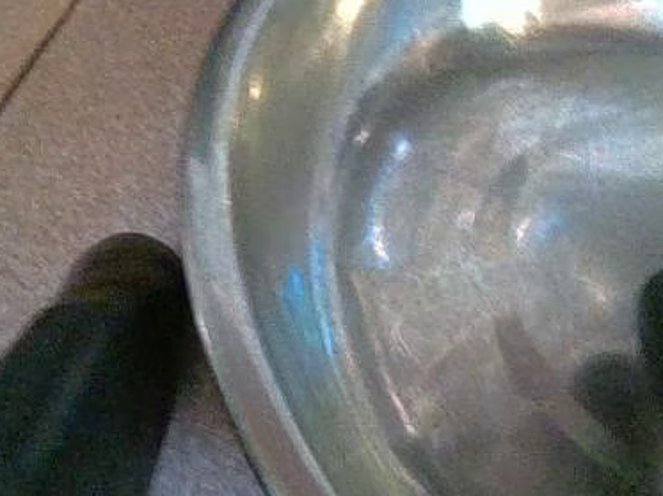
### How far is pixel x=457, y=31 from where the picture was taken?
0.137 metres

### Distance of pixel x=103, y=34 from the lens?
0.157 metres

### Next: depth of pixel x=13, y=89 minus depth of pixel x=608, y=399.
0.040 metres

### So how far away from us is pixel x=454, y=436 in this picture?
0.098 metres

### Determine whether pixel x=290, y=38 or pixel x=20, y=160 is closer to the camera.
pixel x=290, y=38

